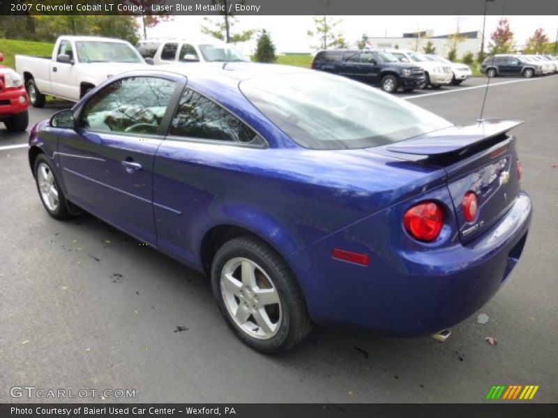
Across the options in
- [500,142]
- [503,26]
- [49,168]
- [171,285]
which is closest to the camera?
[500,142]

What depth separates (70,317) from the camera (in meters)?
2.97

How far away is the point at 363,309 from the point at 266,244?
0.61m

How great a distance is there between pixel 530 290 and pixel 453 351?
3.42 ft

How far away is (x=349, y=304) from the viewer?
7.10 ft

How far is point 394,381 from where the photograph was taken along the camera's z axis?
242 centimetres

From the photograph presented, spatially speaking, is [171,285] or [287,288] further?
[171,285]

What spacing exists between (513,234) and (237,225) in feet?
4.78

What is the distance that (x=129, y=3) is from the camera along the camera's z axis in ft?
80.6

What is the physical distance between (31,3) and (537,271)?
23.6 m

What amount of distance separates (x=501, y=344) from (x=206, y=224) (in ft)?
6.13

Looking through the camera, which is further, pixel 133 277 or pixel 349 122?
pixel 133 277

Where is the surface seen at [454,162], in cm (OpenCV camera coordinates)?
(82, -22, 215)

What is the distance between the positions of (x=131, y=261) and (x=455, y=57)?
163 feet

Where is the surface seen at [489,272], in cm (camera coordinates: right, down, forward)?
(101, 30, 219)

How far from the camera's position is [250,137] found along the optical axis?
2.58 metres

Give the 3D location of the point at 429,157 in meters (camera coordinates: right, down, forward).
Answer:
(0.68, -0.23, 2.07)

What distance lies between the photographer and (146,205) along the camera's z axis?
3145 millimetres

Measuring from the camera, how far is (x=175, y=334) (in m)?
2.81

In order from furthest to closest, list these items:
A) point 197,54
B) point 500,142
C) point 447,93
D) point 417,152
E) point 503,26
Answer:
point 503,26 → point 447,93 → point 197,54 → point 500,142 → point 417,152

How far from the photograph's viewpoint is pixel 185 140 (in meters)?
2.90

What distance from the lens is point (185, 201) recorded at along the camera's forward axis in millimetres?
2809

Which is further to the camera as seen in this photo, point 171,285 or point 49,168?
point 49,168
